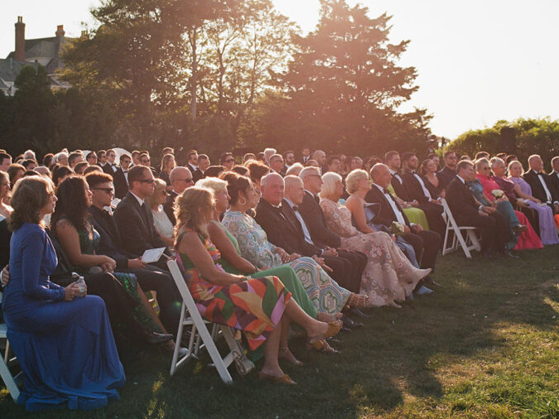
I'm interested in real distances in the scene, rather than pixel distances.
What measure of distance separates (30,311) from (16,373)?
3.67ft

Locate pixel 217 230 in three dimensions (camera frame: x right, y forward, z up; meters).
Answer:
(-0.52, 5.10, -0.17)

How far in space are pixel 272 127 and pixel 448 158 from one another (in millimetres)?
20543

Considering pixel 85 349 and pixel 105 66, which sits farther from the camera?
pixel 105 66

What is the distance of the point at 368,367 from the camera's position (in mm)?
5119

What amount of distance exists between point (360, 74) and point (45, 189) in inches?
1124

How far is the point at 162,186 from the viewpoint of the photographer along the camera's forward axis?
6.92 meters

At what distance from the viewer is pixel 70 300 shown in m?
4.45

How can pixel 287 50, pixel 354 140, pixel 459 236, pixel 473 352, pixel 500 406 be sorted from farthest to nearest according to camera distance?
pixel 287 50, pixel 354 140, pixel 459 236, pixel 473 352, pixel 500 406

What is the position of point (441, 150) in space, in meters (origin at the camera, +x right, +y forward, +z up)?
(5.58, 21.65, 2.06)

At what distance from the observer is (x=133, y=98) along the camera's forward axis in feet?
116

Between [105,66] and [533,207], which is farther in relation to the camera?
[105,66]

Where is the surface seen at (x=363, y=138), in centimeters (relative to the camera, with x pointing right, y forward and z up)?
(426, 3149, 361)

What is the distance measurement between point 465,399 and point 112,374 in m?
2.52

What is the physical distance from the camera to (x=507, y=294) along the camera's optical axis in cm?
784

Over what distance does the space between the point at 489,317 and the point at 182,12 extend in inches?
1271

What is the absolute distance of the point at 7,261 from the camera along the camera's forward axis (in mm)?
4932

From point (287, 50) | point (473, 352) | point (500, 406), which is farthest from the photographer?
point (287, 50)

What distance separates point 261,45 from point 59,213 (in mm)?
35004

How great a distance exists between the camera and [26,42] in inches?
2775

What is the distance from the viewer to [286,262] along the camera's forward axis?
6147mm

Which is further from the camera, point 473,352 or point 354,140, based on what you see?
point 354,140

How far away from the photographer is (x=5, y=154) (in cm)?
920
